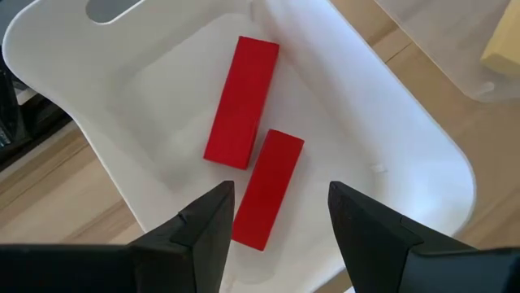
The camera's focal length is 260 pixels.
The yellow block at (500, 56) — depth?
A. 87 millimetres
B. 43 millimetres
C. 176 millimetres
C
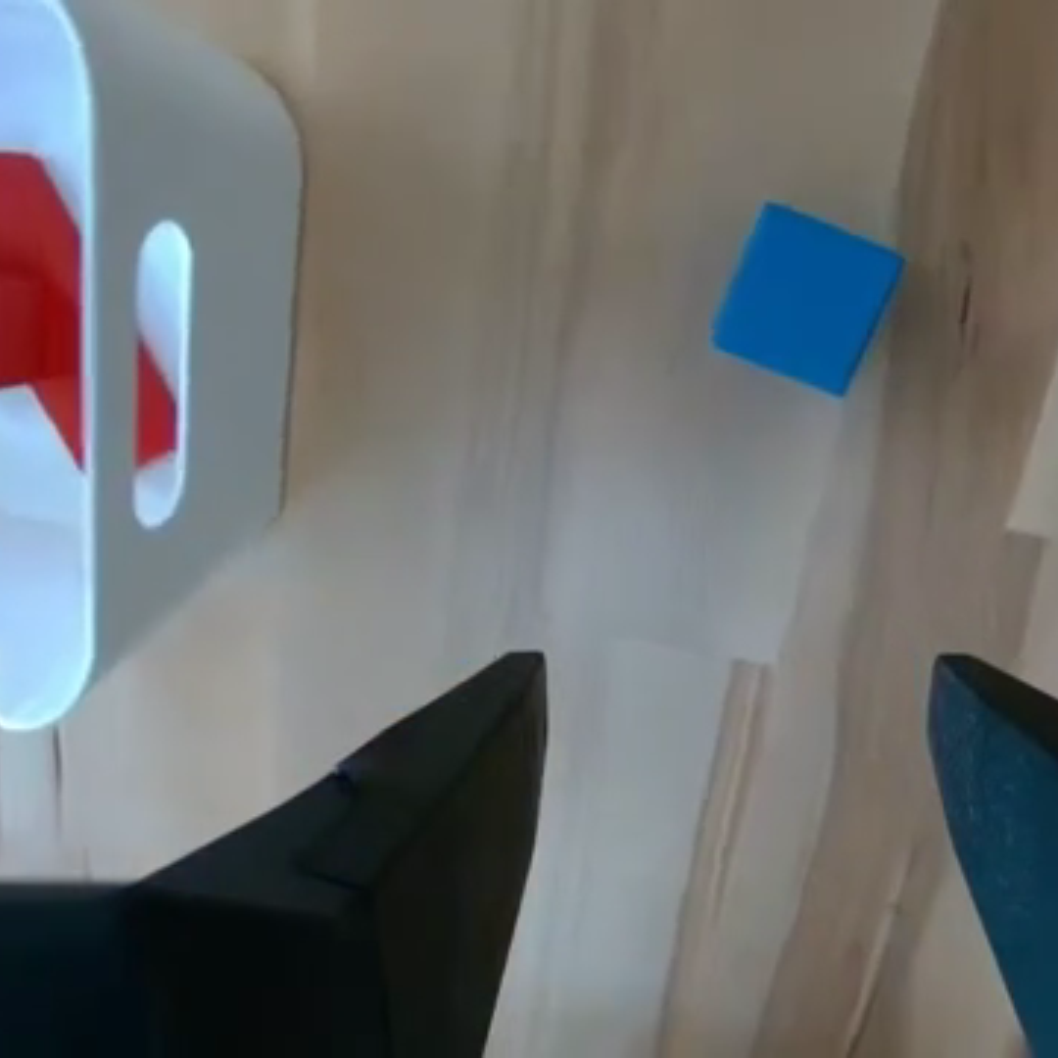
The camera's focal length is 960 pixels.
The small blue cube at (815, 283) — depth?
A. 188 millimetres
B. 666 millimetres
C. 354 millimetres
A
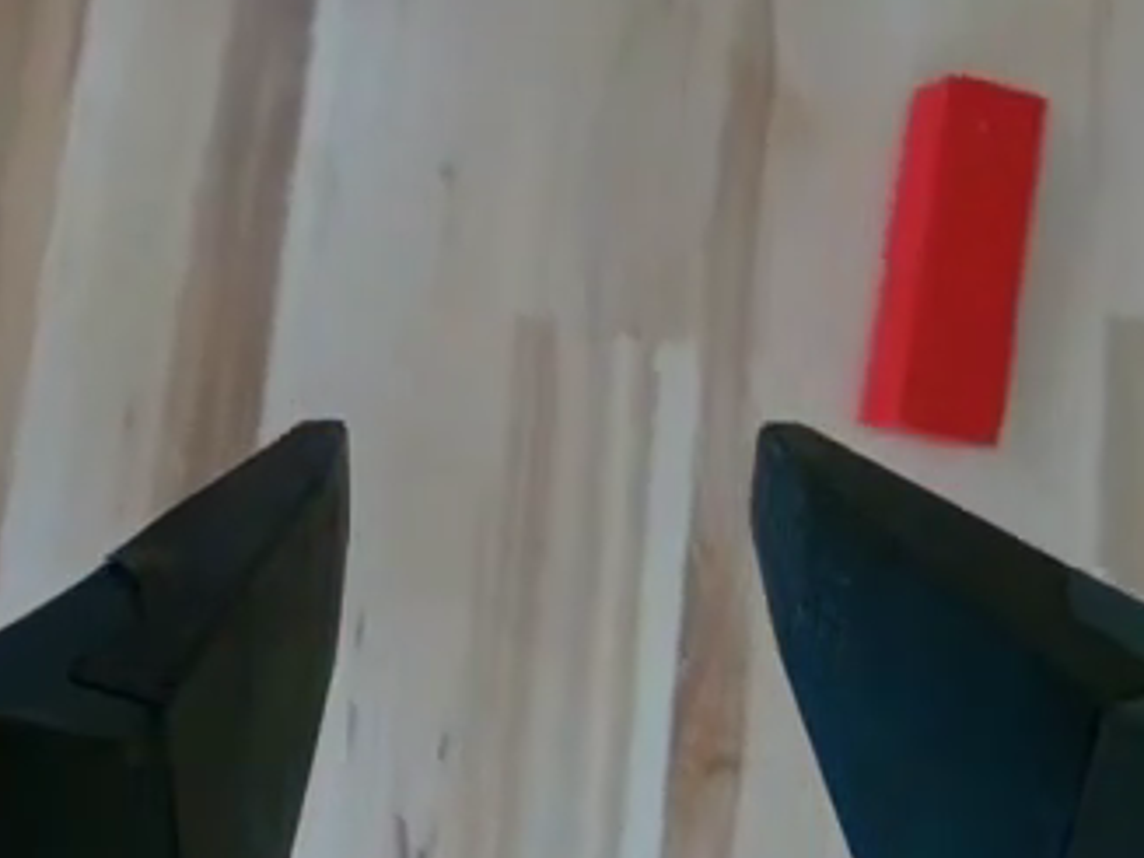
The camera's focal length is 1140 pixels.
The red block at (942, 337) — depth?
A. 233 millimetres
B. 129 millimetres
A
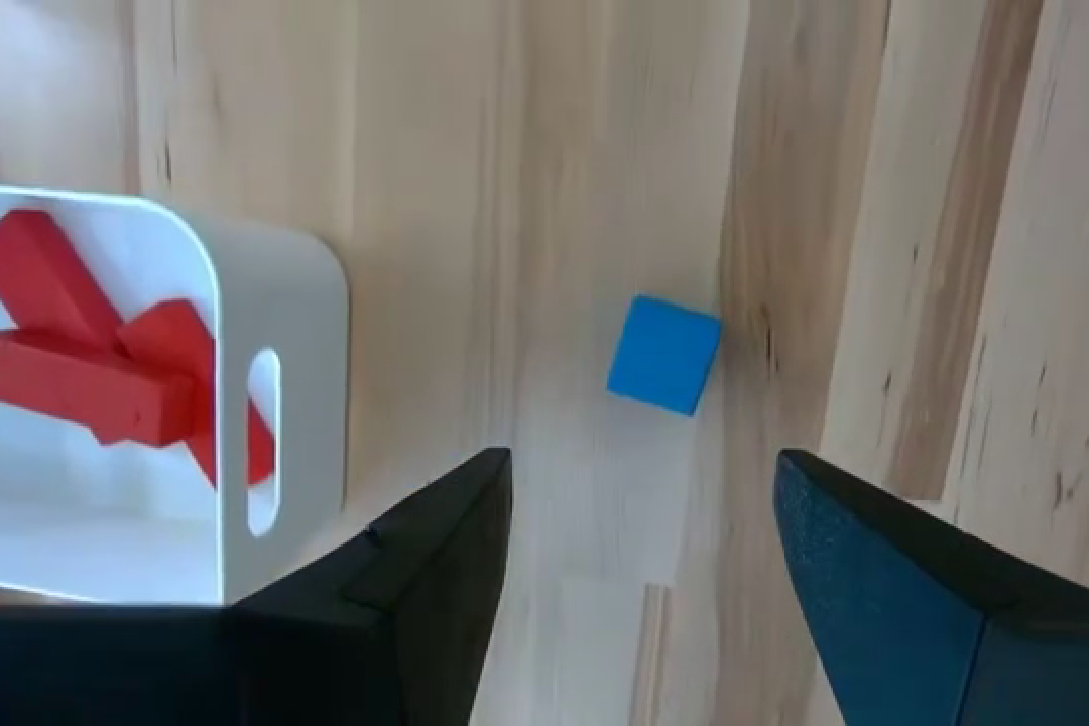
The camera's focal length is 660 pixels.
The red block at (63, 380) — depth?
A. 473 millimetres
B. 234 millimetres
B
